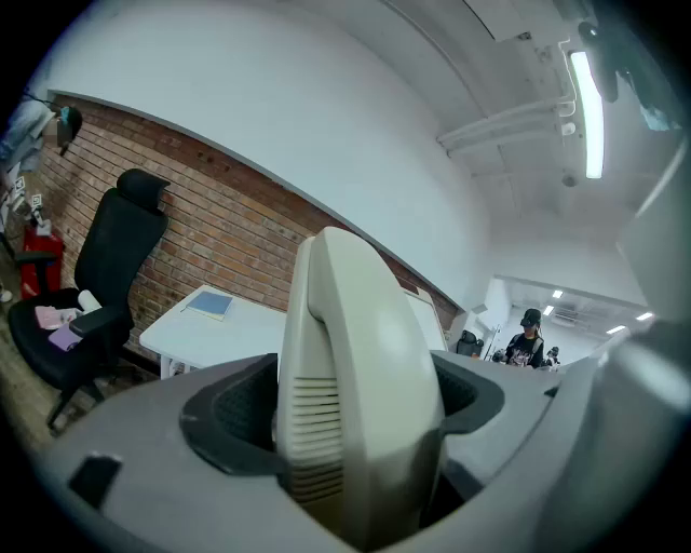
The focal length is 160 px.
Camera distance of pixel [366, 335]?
about 3 in
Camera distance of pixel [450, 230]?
about 61 in
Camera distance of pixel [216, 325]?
about 19 in
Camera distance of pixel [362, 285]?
about 4 in
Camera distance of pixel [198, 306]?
about 20 in
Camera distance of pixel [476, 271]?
about 83 in
